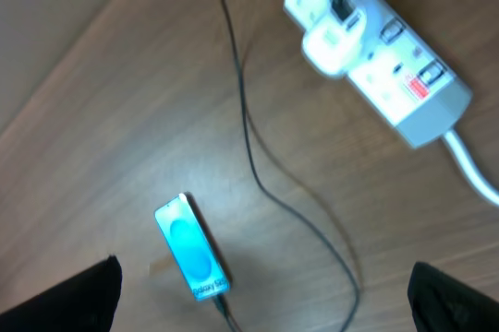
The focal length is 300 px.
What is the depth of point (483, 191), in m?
0.272
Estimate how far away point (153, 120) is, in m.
0.436
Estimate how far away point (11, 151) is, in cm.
59.6
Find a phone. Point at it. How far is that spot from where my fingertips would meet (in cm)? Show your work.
Where the fingertips would meet: at (264, 275), depth: about 9.5 cm
Phone: at (178, 216), depth: about 42.6 cm
Ahead = object depth - fingertip depth = 42.6 - 9.5 = 33.1 cm
Right of the fingertips: about -12.2 cm
Down from the fingertips: about 3.8 cm
Total distance = sqrt(ahead^2 + right^2 + down^2) = sqrt(33.1^2 + (-12.2)^2 + 3.8^2) = 35.5 cm
